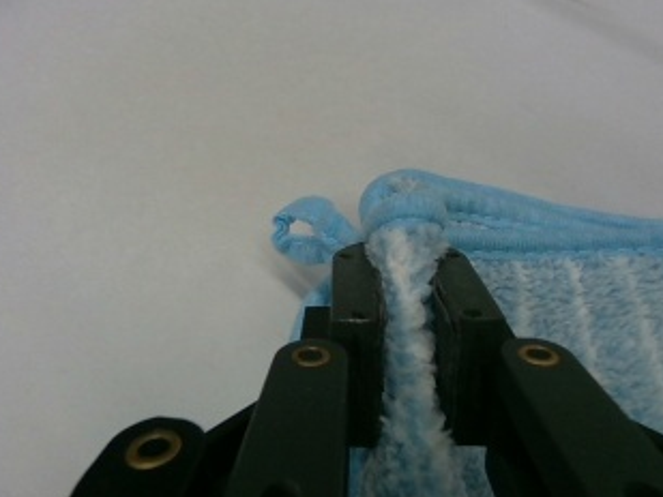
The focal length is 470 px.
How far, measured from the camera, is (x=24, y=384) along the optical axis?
14.5 centimetres

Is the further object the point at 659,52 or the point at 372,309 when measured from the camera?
the point at 659,52

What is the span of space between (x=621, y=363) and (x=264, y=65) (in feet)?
0.569

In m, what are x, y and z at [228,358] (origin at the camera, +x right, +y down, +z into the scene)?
(-0.031, 0.033, 0.142)

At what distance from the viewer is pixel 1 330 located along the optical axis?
155mm

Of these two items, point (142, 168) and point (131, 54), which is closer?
point (142, 168)

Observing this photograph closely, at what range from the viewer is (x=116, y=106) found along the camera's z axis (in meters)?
0.200

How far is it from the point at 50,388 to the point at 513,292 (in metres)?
0.139

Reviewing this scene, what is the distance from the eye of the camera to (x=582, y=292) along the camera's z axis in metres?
0.119

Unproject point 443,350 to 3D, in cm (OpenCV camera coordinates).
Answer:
(1.9, 1.7, 7.9)

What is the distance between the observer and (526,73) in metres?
0.185

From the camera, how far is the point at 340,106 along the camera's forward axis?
187 mm

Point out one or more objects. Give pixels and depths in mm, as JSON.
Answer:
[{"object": "towel", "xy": [653, 315], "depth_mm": 108}]

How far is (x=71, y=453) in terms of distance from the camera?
13.4 centimetres

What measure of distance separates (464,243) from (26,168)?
17.0 cm

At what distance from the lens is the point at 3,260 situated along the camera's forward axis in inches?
6.61

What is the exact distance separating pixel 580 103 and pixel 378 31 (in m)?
0.091

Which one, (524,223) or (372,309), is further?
(524,223)
